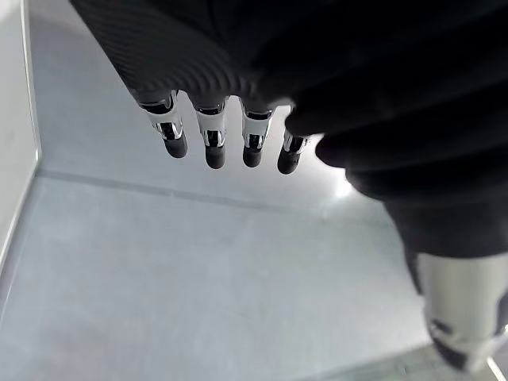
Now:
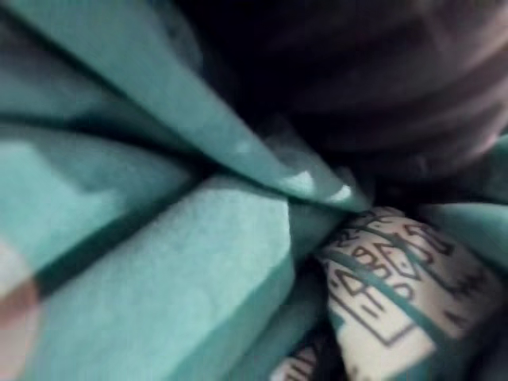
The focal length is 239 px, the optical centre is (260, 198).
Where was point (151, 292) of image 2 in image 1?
out of view
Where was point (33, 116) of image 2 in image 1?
out of view
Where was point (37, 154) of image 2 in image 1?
out of view
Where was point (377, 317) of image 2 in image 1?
out of view
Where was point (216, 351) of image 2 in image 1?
out of view
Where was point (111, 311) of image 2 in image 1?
out of view
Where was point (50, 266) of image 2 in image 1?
out of view
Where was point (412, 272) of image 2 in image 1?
out of view
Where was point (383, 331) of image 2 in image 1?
out of view
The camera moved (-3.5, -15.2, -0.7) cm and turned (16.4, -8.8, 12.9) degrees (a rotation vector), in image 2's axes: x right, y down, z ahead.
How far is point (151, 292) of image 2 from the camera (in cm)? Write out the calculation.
Match in image 1: out of view, so can't triangulate
Depth by eye: about 3.9 cm
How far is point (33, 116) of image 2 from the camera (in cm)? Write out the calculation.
Match in image 1: out of view, so can't triangulate
Depth by eye: about 3.4 cm
